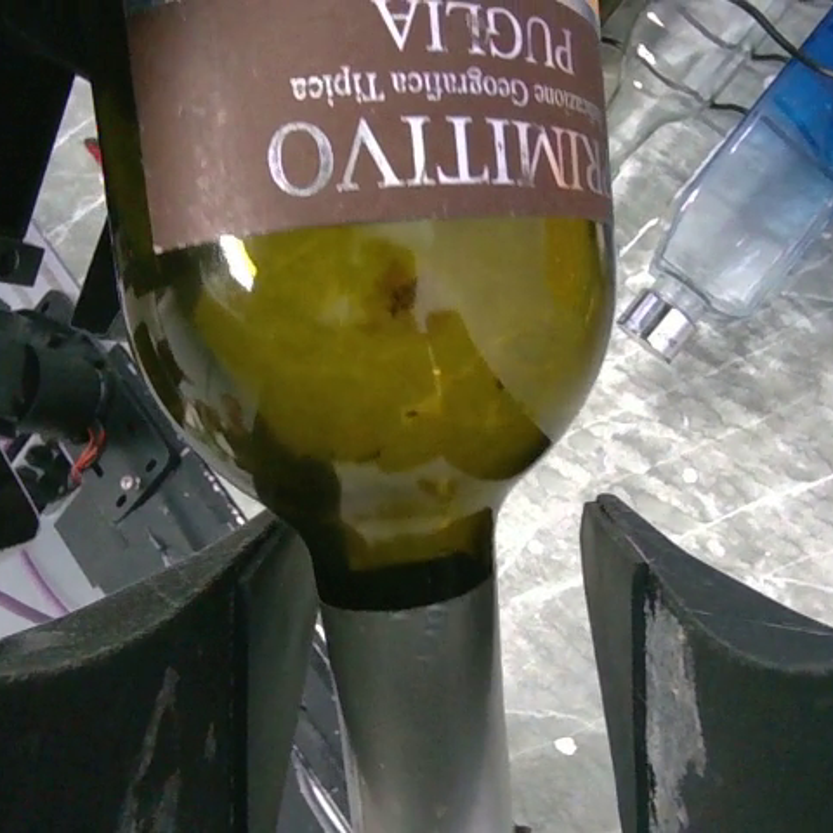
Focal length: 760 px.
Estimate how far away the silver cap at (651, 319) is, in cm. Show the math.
Actual span: about 3.1 cm
Endpoints: (632, 305), (684, 344)
Span in pixels = sqrt((684 - 632)^2 + (344 - 305)^2) = 65 px
Distance = focal length * actual span / span in pixels = 760 * 3.1 / 65 = 36.2 cm
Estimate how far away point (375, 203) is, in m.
0.08
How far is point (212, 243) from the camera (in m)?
0.09
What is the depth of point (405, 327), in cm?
8.7
